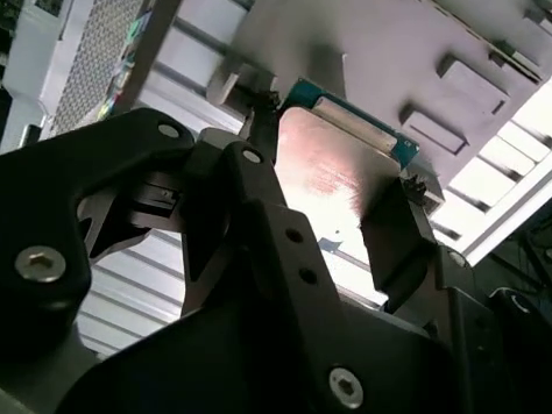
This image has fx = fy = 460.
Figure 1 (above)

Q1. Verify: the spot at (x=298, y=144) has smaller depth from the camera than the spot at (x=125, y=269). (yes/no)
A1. Yes

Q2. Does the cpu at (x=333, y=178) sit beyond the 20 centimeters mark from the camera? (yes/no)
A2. No

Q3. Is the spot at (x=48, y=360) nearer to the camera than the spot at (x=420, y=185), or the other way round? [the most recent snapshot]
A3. The spot at (x=48, y=360)

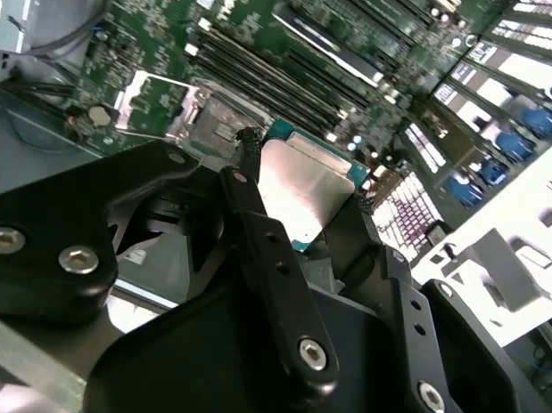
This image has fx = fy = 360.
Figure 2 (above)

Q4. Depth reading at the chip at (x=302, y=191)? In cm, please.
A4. 15 centimeters

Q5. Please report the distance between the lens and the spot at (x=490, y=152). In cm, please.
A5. 24 centimeters

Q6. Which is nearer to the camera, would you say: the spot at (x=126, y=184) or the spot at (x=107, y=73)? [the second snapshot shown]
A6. The spot at (x=126, y=184)

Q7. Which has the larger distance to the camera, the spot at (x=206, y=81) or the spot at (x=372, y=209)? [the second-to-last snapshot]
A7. The spot at (x=206, y=81)

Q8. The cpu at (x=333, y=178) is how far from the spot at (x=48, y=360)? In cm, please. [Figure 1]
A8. 11 centimeters

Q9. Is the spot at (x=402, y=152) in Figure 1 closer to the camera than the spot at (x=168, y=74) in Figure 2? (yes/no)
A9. Yes

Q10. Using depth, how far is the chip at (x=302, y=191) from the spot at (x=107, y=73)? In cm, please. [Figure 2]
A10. 27 centimeters

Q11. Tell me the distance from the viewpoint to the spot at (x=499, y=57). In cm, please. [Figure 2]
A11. 31 centimeters

